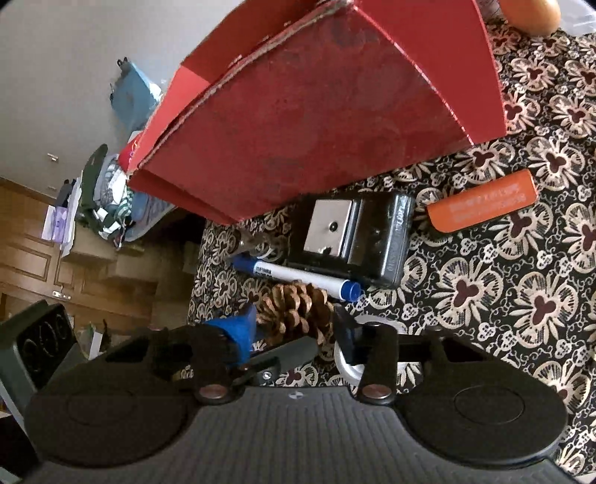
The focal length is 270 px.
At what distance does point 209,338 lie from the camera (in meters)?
0.081

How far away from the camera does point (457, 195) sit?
0.465 feet

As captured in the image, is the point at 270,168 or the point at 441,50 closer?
the point at 441,50

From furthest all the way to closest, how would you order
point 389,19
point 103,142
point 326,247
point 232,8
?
point 103,142 > point 232,8 > point 326,247 > point 389,19

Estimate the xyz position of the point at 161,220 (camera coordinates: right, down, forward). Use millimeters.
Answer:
(-312, -50, 582)

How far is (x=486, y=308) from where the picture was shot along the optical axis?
12.5 cm

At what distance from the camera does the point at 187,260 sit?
1.272 meters

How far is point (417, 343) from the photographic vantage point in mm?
79

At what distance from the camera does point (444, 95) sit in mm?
116

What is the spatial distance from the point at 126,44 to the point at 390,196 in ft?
2.996

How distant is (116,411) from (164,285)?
1307 millimetres

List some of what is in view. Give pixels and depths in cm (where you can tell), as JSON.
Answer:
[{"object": "blue-and-white marker", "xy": [298, 277], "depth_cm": 20.6}, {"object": "pine cone", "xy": [294, 312]}, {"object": "black metal-plated stapler-like block", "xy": [354, 238], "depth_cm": 17.9}, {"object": "white ring", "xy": [348, 366]}]

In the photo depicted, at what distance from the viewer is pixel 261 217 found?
0.914ft

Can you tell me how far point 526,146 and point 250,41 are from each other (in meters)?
0.297

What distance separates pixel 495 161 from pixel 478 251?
0.062m

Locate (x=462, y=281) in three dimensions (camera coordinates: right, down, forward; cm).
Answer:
(9.5, 2.2, 14.0)

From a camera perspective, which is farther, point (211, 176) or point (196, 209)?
point (196, 209)

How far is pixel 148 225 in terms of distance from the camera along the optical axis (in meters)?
0.625
